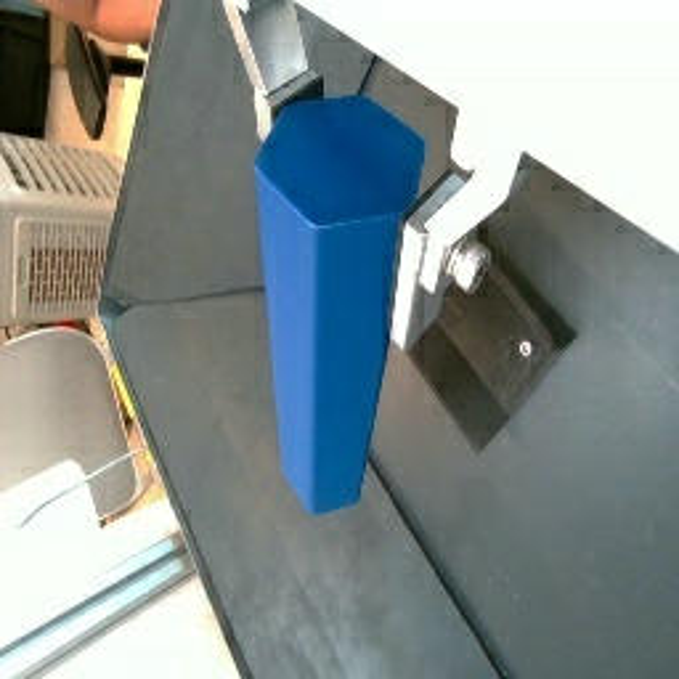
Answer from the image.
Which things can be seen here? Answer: Gripper fingers, blue hexagonal bar, dark panels, vented box, metal rail
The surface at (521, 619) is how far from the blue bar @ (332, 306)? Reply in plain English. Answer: Best guess: 38.0 centimetres.
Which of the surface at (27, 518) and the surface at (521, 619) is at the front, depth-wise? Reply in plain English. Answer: The nearer one is the surface at (521, 619).
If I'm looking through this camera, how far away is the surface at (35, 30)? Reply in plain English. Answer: It's 202.2 centimetres away.
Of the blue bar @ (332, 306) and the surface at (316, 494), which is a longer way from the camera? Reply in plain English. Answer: The surface at (316, 494) is more distant.
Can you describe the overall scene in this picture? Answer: A blue hexagonal bar is between two metal gripper fingers, above a dark grey bin or tray. There is a black recessed piece with a small screw on the dark surface to the right. On the left, outside the dark panels, there is a pale vented box and part of what looks like a chair.
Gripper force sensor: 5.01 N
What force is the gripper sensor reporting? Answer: 5.01 N
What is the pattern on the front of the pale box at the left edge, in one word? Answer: Grid
